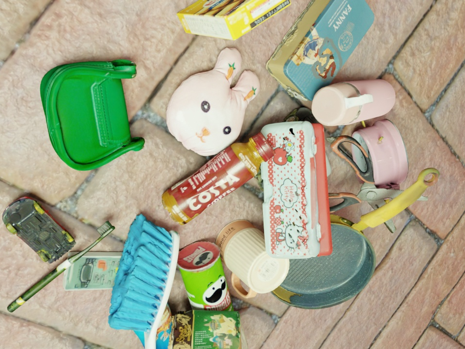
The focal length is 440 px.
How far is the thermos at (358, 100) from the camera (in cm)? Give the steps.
Opposite edges: (311, 108), (395, 96)
Actual span across the line of sight ≈ 13.3 cm
Apparent span = √((395 − 311)² + (108 − 96)²) = 85 px
Distance = focal length × actual span ÷ apparent span = 440 × 13.3 ÷ 85 = 68.8 cm
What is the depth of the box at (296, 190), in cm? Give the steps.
Opposite edges: (290, 122), (299, 258)
Actual span across the line of sight ≈ 20.8 cm
Apparent span = √((299 − 290)² + (258 − 122)²) = 136 px
Distance = focal length × actual span ÷ apparent span = 440 × 20.8 ÷ 136 = 67.3 cm
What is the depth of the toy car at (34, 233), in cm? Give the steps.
Opposite edges: (10, 203), (63, 255)
Actual span across the line of sight ≈ 9.7 cm
Apparent span = √((63 − 10)² + (255 − 203)²) = 74 px
Distance = focal length × actual span ÷ apparent span = 440 × 9.7 ÷ 74 = 57.7 cm
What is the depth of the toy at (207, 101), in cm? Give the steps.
Opposite edges: (175, 138), (255, 73)
Actual span across the line of sight ≈ 14.9 cm
Apparent span = √((255 − 175)² + (138 − 73)²) = 103 px
Distance = focal length × actual span ÷ apparent span = 440 × 14.9 ÷ 103 = 63.7 cm
